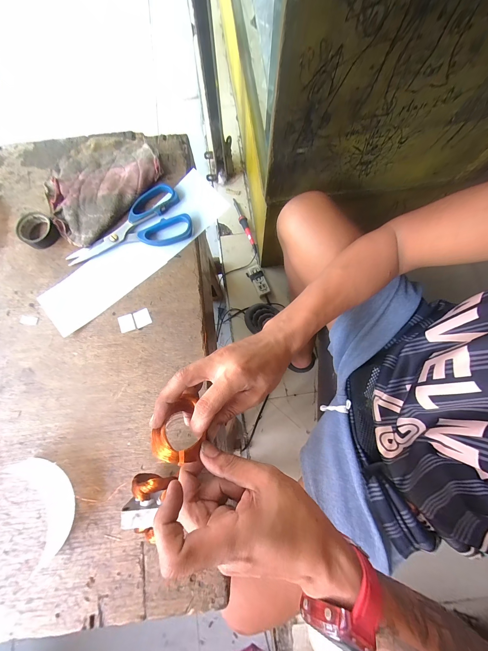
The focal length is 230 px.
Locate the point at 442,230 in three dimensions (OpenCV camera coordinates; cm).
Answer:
(22.1, -10.6, 26.0)

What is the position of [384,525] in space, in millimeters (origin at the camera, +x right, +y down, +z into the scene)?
(214, 304, 354)

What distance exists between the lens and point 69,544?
0.261 meters

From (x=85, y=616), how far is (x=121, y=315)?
32.9 centimetres

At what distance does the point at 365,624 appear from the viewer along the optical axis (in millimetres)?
170

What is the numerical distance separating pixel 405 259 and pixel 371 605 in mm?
346

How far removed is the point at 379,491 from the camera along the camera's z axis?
0.360 metres

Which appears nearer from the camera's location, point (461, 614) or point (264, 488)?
point (264, 488)

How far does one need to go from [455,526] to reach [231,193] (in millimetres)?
1058

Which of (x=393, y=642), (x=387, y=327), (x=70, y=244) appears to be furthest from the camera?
(x=387, y=327)

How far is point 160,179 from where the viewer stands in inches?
13.87

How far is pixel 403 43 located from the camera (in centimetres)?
26.8

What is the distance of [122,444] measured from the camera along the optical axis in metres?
0.283

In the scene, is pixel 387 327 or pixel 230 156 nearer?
pixel 387 327

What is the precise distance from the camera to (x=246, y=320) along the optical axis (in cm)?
77.4

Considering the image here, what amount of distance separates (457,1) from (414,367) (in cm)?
40.1

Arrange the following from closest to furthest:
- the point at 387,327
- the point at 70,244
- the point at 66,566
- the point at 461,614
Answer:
the point at 66,566
the point at 70,244
the point at 387,327
the point at 461,614

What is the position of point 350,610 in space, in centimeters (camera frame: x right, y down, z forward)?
(7.9, 21.3, 17.4)

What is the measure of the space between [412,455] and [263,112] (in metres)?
0.803

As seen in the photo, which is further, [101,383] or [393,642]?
[101,383]

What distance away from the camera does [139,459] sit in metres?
0.278

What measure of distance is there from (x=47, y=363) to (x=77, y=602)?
0.874 feet

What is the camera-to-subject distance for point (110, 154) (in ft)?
1.192
